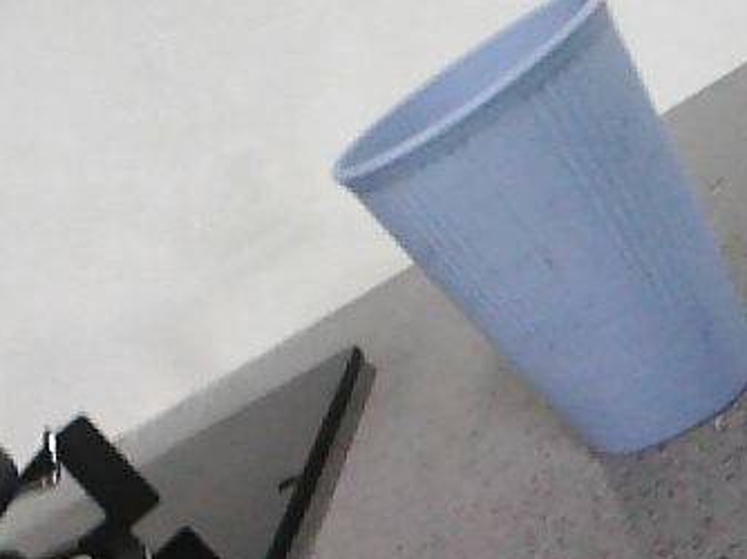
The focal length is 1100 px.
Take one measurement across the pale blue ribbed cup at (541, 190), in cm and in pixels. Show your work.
Actual span ≈ 12.5 cm
Opposite edges: (454, 63), (699, 421)
Apparent span = √((699 - 454)² + (421 - 63)²) = 434 px
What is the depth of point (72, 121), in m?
0.570
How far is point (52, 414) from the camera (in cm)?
64.7
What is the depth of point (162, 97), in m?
0.564
